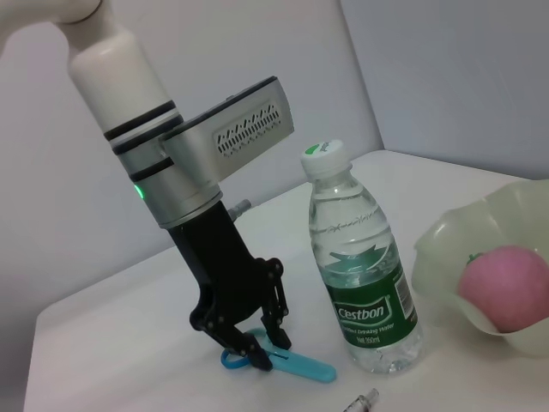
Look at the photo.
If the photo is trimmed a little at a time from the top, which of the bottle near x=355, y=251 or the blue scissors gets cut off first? the bottle
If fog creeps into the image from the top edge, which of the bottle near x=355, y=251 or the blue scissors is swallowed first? the bottle
